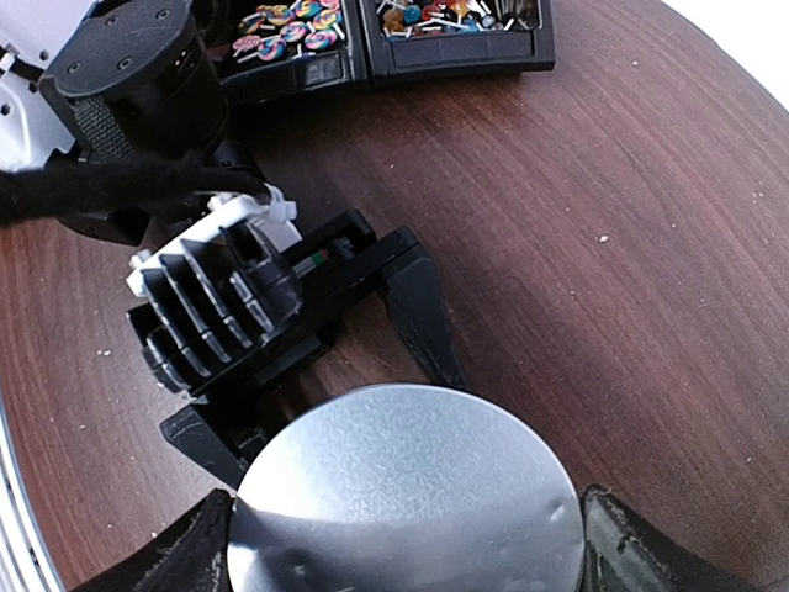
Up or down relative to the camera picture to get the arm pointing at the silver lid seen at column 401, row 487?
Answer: Go up to aim at the silver lid seen at column 401, row 487.
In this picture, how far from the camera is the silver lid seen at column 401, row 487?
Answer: I'd say 3.2 inches.
